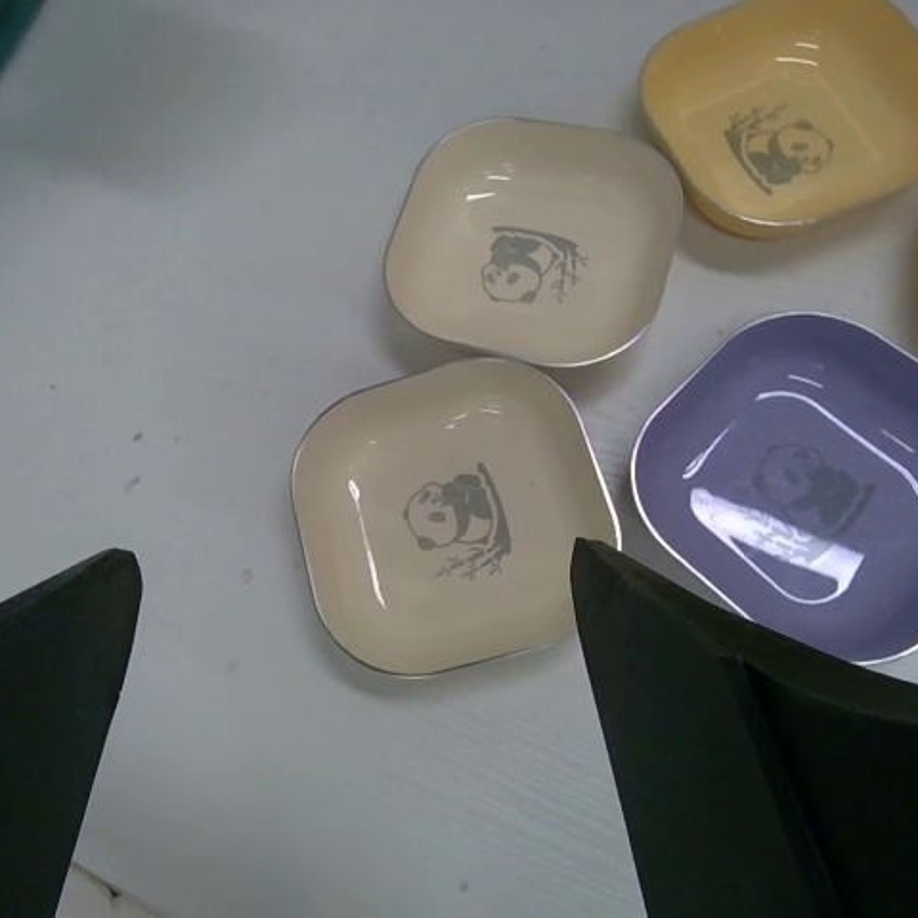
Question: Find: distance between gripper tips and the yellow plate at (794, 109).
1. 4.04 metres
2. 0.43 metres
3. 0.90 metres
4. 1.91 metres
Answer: 2. 0.43 metres

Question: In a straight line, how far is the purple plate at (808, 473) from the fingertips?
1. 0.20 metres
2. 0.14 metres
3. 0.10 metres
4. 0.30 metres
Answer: 4. 0.30 metres

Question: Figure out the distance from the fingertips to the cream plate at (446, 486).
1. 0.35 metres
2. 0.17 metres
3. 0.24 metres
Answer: 3. 0.24 metres

